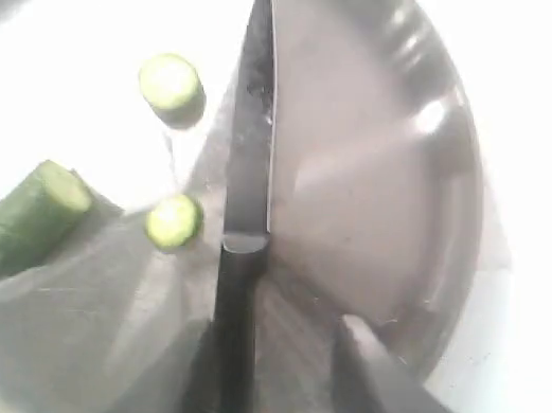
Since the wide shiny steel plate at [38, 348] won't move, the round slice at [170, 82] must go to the left in the image to meet it.
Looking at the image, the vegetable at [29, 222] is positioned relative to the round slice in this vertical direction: down.
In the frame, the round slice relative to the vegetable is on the right.
